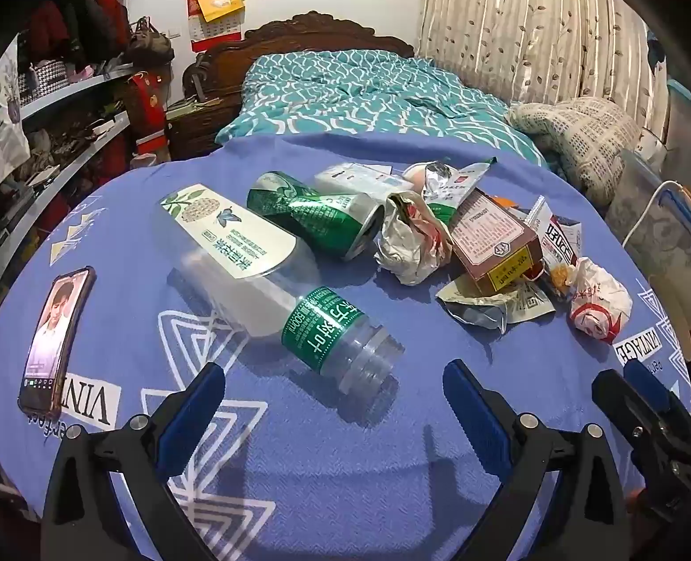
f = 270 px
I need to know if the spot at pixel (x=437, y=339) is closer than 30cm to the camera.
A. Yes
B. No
A. Yes
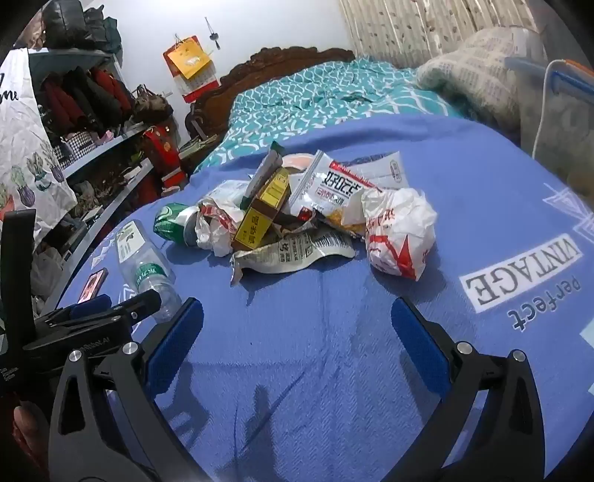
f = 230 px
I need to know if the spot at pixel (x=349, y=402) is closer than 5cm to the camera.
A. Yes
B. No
B. No
